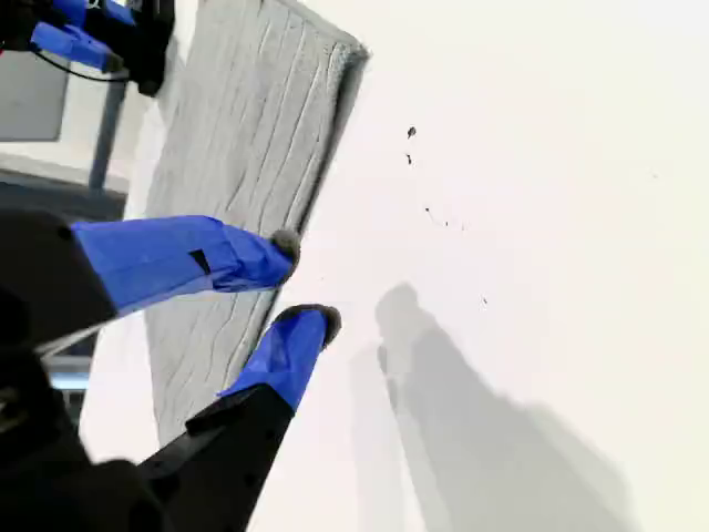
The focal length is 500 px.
(1) Give the pixel coordinates of the towel.
Solution: 244,166
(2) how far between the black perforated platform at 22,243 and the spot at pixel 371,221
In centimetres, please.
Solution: The camera can't see the black perforated platform from here.
